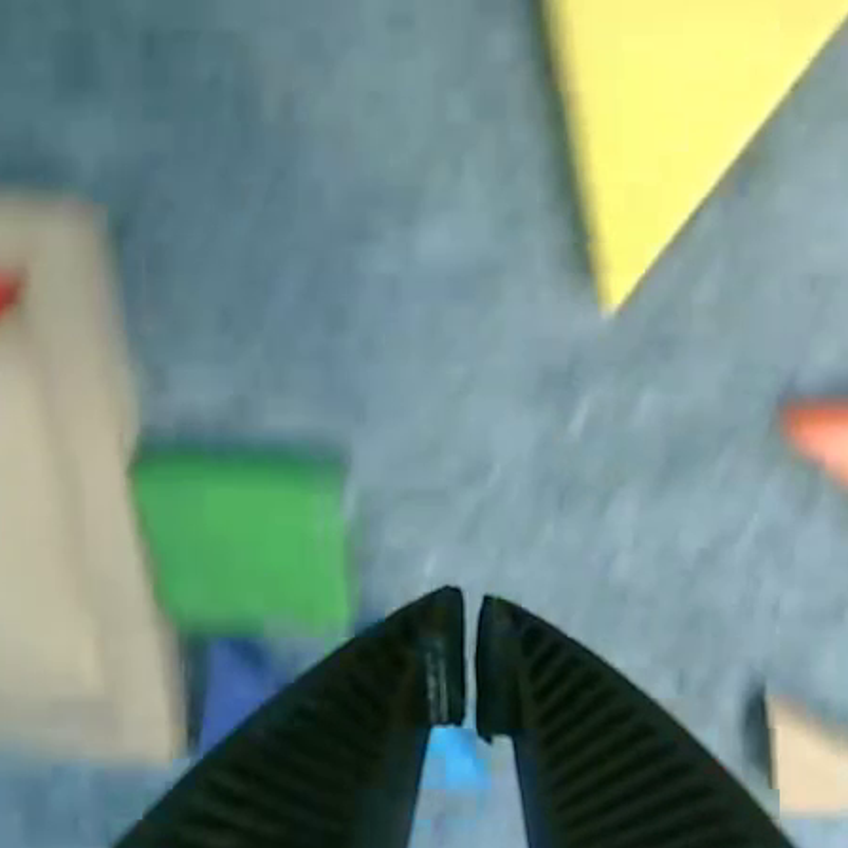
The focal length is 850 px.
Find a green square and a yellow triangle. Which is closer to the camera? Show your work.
Green square: at (243, 526), depth ~ 15.3 cm
Yellow triangle: at (672, 84), depth ~ 12.1 cm
Compare the depths: 12.1 < 15.3
Closer: yellow triangle
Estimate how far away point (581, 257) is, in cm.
13.7
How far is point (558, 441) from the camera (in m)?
0.153
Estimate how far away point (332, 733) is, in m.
0.093
